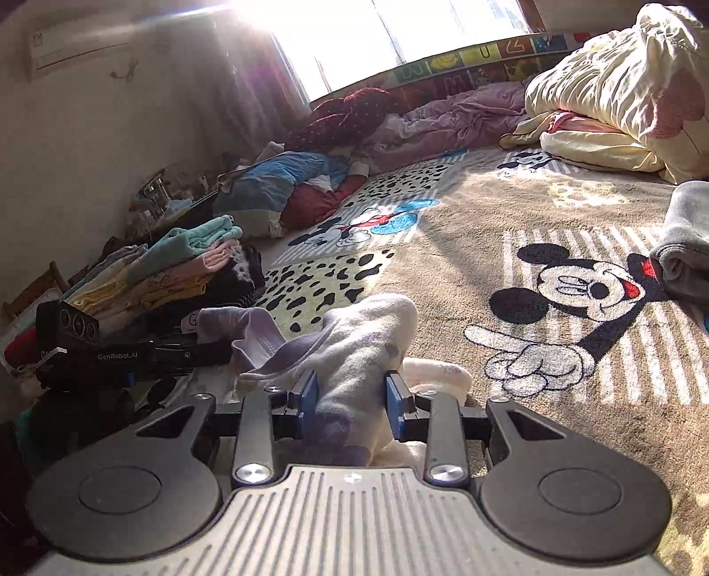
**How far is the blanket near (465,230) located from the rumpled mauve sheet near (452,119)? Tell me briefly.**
Roughly 32.9in in a straight line.

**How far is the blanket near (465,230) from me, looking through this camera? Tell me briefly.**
About 19.8in.

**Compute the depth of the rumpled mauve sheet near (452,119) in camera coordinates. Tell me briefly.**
Close to 42.4in.

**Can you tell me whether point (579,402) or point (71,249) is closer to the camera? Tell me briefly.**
Point (579,402) is nearer.

